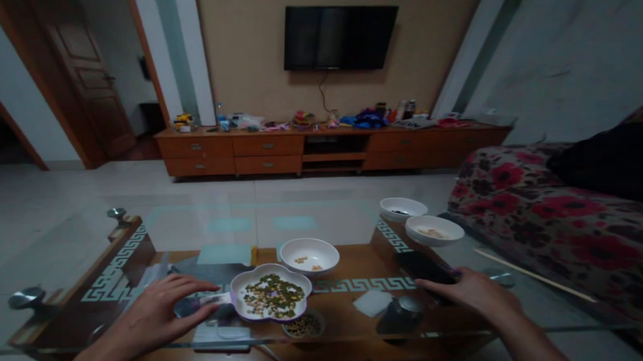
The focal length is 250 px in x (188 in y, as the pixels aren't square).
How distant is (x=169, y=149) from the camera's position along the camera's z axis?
163.0 cm

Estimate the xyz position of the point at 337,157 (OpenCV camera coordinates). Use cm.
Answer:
(10.2, -22.4, 203.3)

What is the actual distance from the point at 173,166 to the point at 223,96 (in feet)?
2.702

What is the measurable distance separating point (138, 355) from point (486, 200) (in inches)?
56.53

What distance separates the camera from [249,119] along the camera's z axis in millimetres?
1895

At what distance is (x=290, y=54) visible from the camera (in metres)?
4.909

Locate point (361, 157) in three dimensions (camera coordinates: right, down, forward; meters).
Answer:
(0.289, -0.225, 2.112)

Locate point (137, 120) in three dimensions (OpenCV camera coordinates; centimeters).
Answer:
(-250.0, -110.6, 310.2)

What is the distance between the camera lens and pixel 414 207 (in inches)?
30.50

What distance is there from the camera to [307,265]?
0.507 metres

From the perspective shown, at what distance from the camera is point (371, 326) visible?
0.687 metres

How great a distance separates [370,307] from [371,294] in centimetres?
7.1

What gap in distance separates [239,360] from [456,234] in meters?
0.689

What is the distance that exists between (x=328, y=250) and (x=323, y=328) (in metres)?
0.375

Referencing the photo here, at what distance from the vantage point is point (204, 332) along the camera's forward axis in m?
0.561

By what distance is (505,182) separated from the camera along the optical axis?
4.050 ft

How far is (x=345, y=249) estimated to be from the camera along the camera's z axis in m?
1.106
